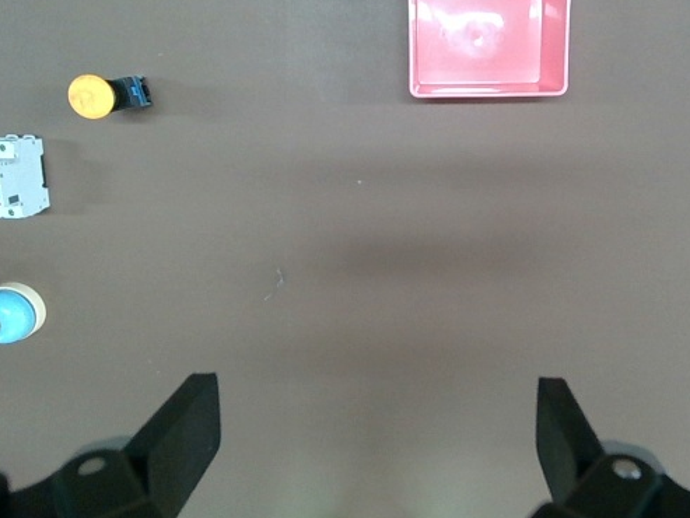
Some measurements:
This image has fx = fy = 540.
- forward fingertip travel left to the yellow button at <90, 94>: 32.9 cm
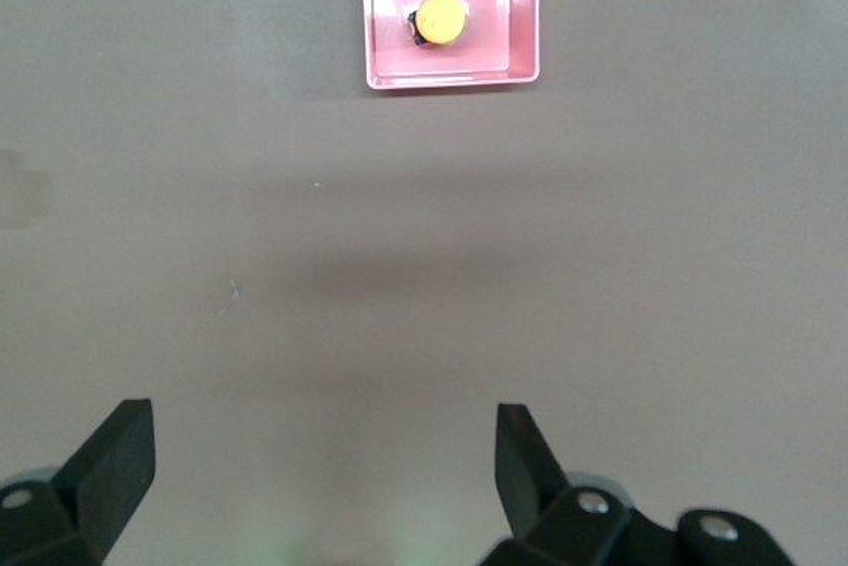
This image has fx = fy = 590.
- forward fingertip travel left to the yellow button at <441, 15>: 31.9 cm
